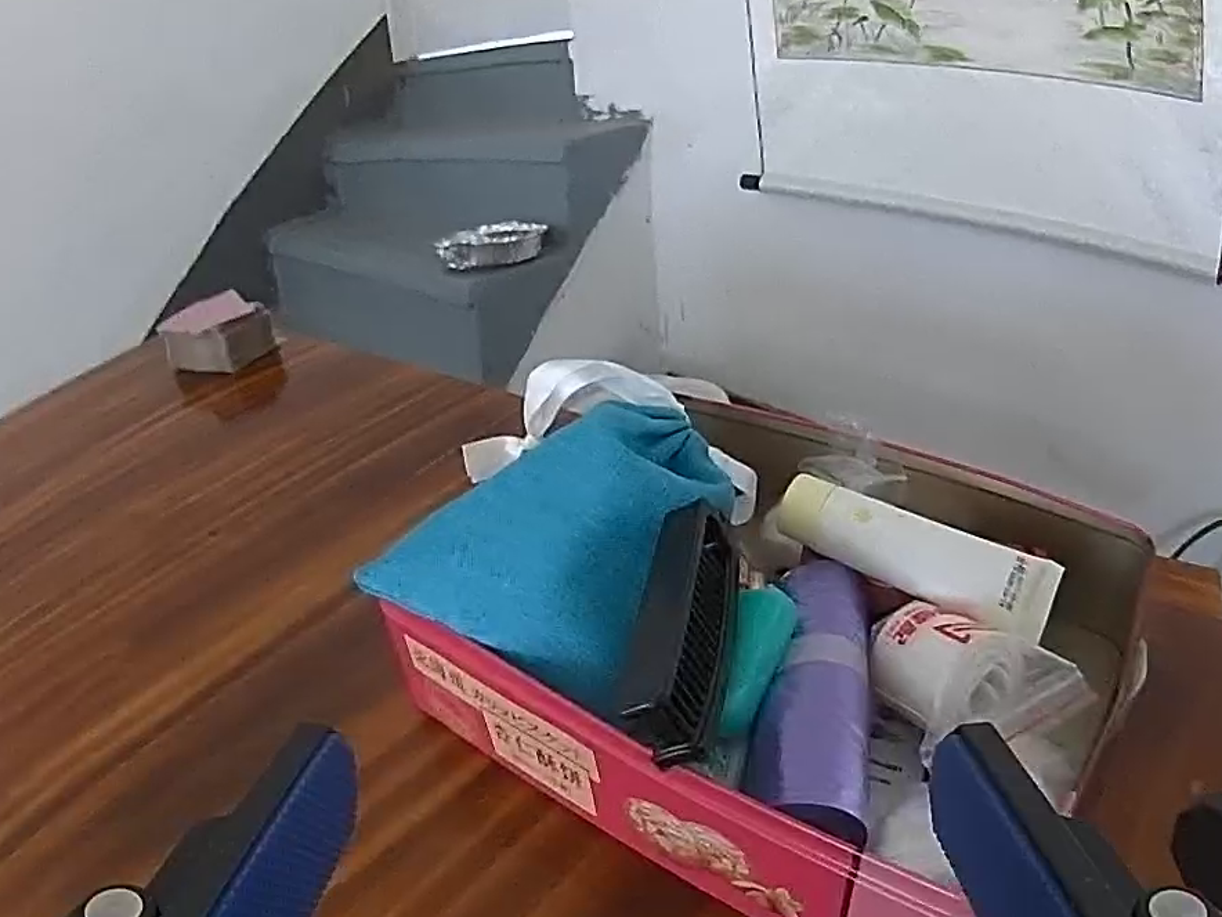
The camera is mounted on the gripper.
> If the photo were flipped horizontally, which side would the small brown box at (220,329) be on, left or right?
right
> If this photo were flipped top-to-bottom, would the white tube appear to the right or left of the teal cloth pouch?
right
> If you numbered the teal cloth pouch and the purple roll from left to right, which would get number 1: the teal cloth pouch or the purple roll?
the teal cloth pouch
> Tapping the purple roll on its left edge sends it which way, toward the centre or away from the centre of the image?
away from the centre
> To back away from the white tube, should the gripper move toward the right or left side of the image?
left
